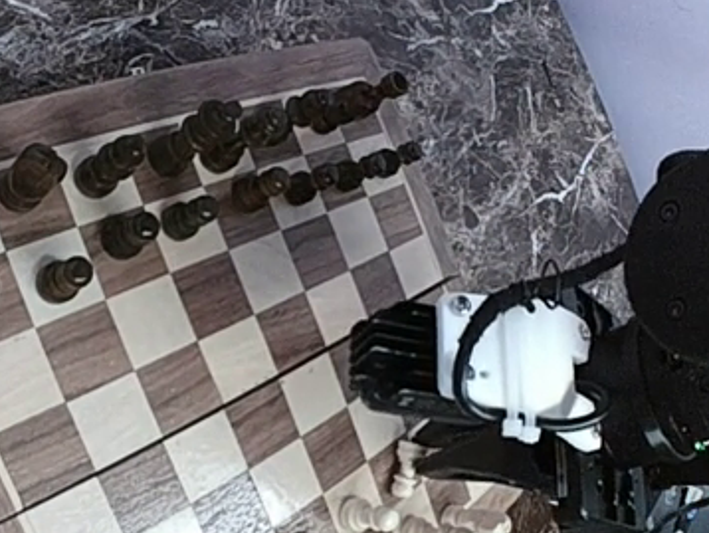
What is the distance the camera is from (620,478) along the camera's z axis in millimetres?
255

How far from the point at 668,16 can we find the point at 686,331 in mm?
594

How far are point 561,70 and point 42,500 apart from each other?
553 millimetres

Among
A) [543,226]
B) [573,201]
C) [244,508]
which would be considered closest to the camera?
[244,508]

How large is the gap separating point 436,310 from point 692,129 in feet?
1.86

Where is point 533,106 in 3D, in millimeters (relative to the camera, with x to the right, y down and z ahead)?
(150, -130, 540)

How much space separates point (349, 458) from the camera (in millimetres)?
311

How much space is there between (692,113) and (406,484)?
0.53 m

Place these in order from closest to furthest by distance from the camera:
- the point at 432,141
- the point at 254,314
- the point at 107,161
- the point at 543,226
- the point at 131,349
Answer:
the point at 107,161
the point at 131,349
the point at 254,314
the point at 432,141
the point at 543,226

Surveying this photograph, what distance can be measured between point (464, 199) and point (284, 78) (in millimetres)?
169

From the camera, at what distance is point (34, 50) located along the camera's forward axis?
10.47 inches

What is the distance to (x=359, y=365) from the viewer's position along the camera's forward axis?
0.22 m

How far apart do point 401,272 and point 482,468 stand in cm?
12.0

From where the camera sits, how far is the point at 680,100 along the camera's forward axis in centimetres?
65.5

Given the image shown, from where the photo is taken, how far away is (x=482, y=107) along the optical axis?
19.15 inches

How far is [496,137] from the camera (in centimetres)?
49.1

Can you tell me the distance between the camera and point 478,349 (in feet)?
0.71

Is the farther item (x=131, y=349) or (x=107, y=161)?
(x=131, y=349)

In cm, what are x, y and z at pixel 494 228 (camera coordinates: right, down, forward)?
(9.7, -2.6, 46.5)

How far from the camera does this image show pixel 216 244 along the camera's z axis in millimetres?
283

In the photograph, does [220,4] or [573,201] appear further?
[573,201]

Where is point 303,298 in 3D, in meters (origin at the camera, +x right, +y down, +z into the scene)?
(-0.023, 0.014, 0.309)
